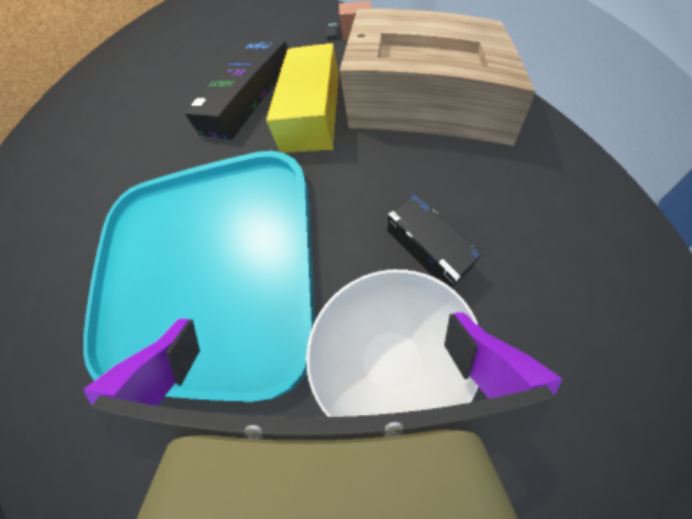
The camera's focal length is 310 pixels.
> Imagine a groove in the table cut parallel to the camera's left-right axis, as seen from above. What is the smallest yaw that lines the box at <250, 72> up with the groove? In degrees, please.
67 deg
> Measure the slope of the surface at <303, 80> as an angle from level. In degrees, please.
0 deg
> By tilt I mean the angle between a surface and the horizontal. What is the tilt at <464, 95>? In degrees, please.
90 deg
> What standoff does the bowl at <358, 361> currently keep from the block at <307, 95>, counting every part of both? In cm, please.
14 centimetres
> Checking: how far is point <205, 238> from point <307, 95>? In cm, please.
15 centimetres
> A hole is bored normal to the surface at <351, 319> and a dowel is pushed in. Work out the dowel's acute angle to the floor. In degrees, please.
34 deg
